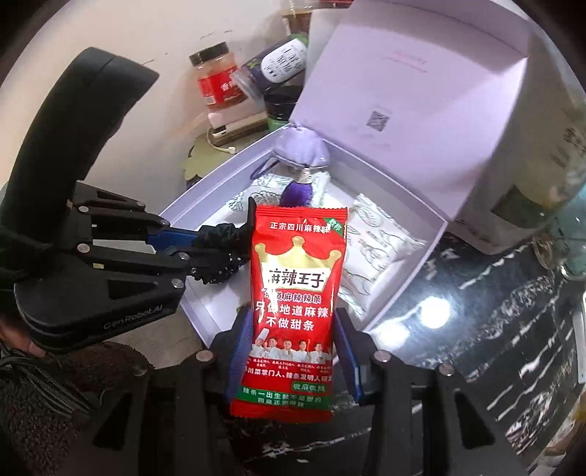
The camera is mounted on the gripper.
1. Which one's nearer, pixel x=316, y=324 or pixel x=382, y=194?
pixel x=316, y=324
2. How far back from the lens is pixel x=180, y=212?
23.9 cm
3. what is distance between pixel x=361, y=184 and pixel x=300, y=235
15.6 cm
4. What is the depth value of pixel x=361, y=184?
24.5 cm
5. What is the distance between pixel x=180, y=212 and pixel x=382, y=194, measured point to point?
23.4 cm
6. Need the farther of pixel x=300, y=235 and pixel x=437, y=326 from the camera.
pixel x=437, y=326
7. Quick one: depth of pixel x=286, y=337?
11.3 cm
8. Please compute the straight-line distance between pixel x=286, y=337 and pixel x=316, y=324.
1.7 cm
